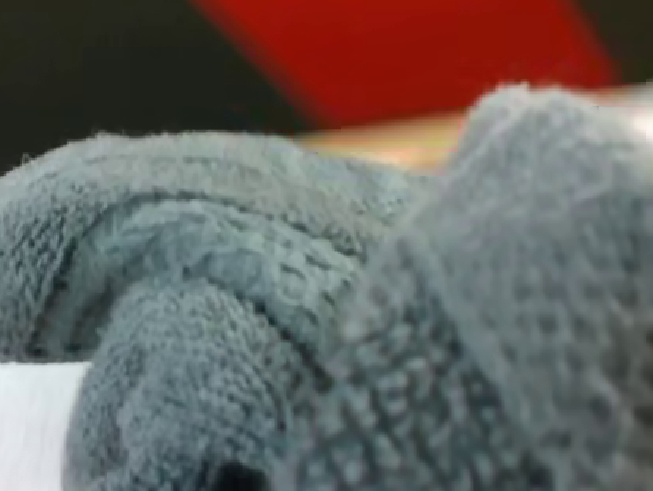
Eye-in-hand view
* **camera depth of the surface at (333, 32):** 83.3cm.
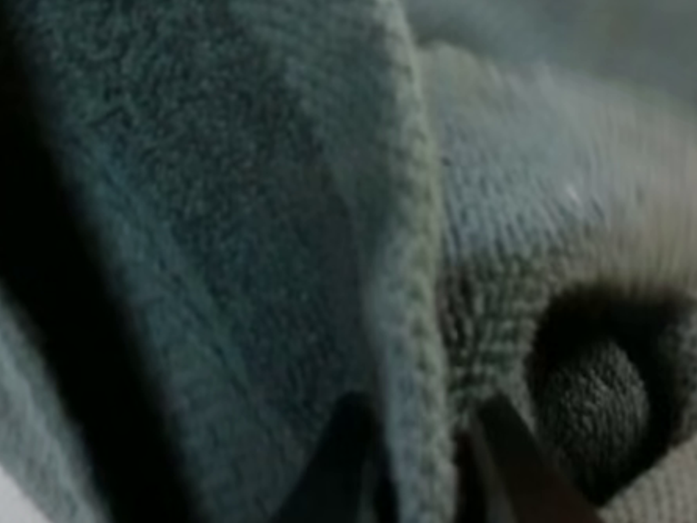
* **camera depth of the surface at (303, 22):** 9.9cm.
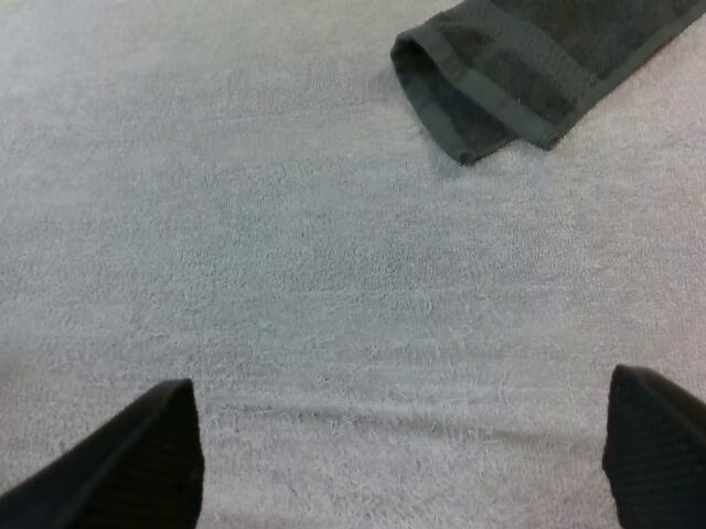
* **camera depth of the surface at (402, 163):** 48.5cm.
